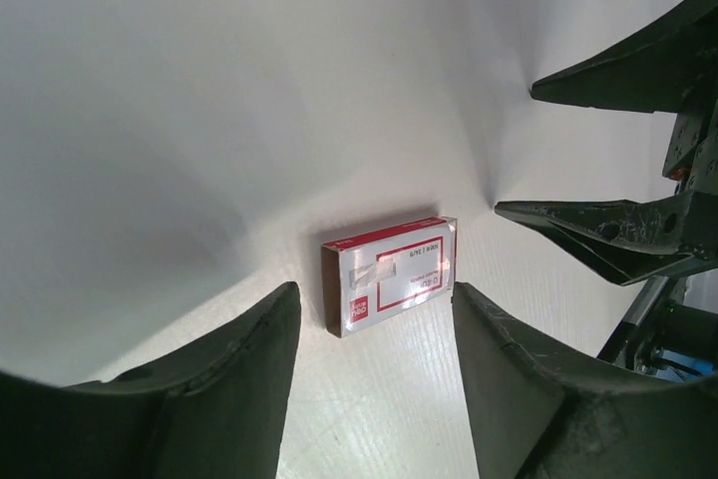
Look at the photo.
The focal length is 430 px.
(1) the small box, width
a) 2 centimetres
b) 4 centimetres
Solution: b) 4 centimetres
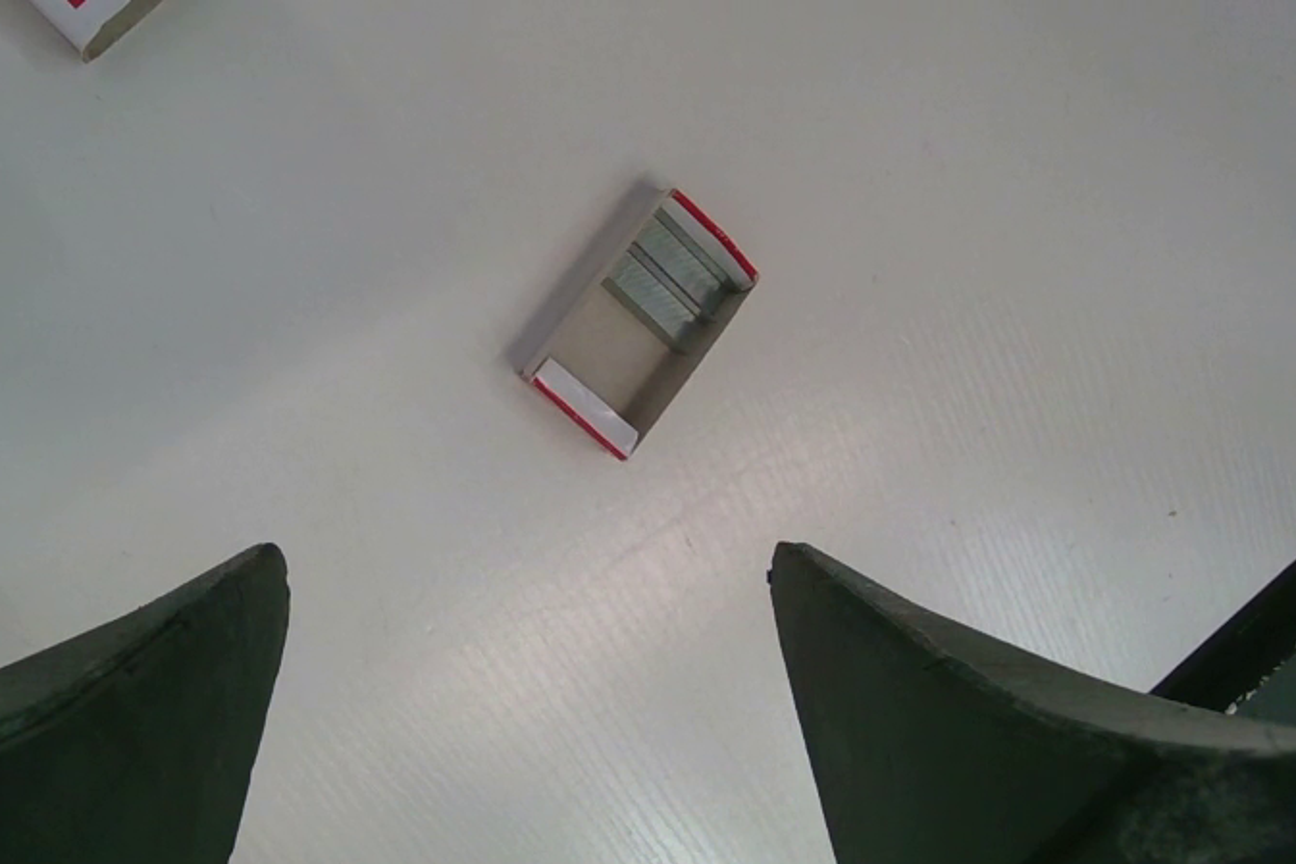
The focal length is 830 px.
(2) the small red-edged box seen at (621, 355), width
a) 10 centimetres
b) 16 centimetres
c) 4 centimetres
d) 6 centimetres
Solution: c) 4 centimetres
